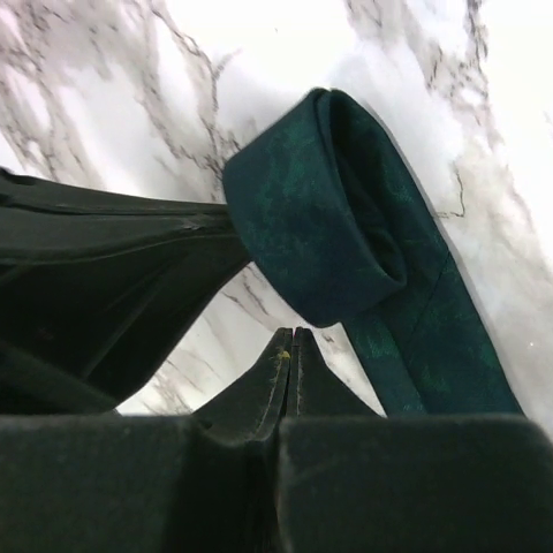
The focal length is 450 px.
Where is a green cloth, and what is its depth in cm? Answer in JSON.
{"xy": [331, 218], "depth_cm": 12.8}
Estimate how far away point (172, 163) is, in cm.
20.4
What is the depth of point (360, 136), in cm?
14.5
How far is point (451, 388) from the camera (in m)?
0.158
